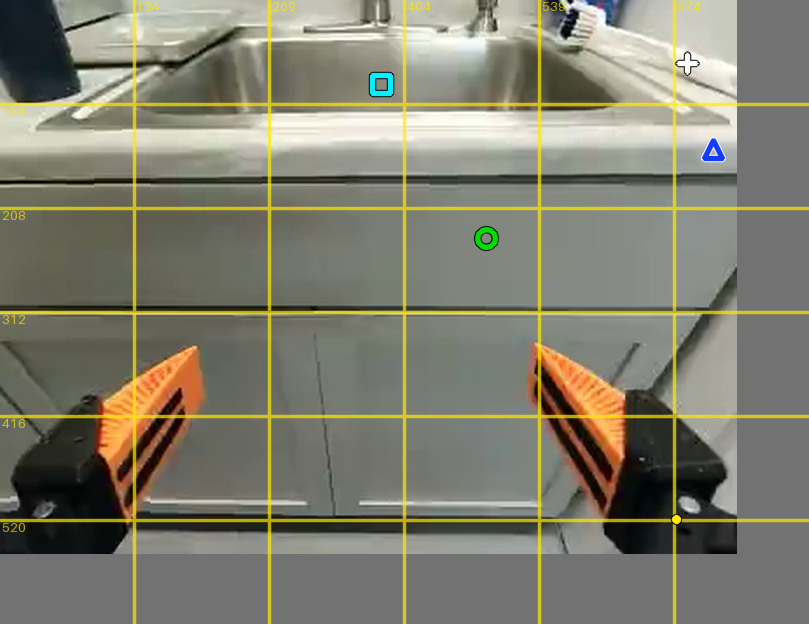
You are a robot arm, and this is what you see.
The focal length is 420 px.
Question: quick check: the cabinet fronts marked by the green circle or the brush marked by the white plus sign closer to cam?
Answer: cabinet fronts

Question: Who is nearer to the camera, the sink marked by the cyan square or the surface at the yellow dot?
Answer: surface at the yellow dot

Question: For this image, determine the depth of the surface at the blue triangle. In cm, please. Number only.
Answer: 34.7

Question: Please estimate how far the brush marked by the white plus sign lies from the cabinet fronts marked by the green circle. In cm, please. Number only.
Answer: 33.3

